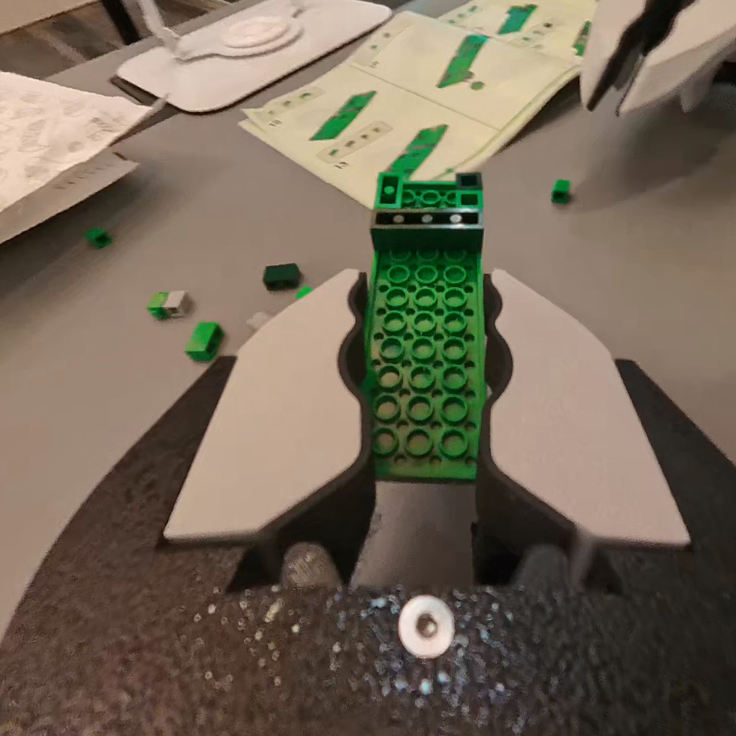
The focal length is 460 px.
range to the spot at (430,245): 129 mm
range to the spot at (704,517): 63 mm
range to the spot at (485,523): 80 mm
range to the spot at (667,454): 71 mm
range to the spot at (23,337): 251 mm
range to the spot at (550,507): 66 mm
